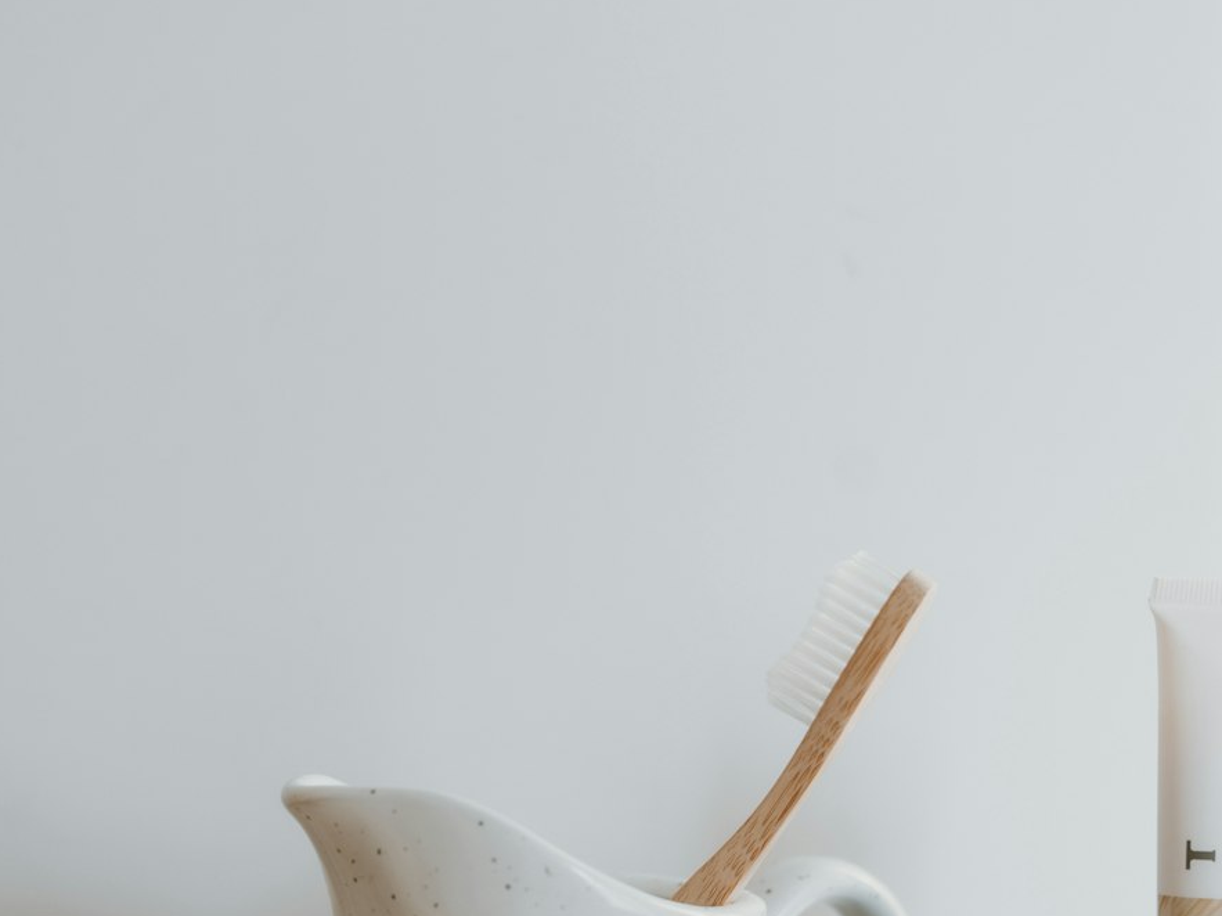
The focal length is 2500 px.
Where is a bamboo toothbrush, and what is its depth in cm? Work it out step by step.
Position in the image: (817, 702)
Edge pixels: (709, 905), (887, 573)
Size in the image = sqrt((887 - 709)^2 + (905 - 573)^2) = 377 px
True size ≈ 7.5 cm
Depth = focal length * true size / size in the image = 2500 * 7.5 / 377 = 49.7 cm
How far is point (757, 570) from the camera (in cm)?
58.1
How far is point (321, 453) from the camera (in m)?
0.560
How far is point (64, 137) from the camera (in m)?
0.549
